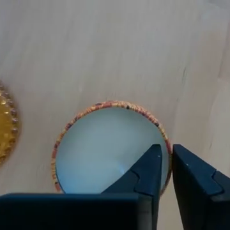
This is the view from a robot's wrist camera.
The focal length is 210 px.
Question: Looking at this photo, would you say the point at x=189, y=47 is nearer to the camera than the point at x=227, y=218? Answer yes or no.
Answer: no

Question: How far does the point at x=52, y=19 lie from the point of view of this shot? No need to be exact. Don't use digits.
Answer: eleven inches

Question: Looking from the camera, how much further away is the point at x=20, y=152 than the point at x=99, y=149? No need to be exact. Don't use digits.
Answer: seven inches

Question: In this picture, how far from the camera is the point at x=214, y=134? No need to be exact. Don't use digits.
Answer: eleven inches

